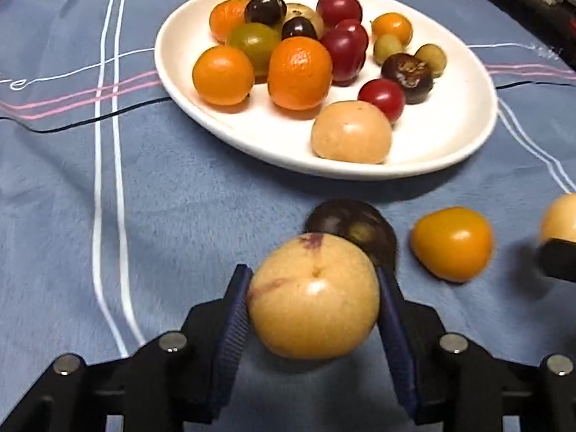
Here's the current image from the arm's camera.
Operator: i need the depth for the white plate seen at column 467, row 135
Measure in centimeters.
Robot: 22.3
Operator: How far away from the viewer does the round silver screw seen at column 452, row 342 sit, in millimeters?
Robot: 76
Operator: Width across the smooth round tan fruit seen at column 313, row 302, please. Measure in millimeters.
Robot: 39
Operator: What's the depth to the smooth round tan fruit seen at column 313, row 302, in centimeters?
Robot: 9.6
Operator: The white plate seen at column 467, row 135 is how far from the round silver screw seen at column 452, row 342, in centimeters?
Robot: 17.6
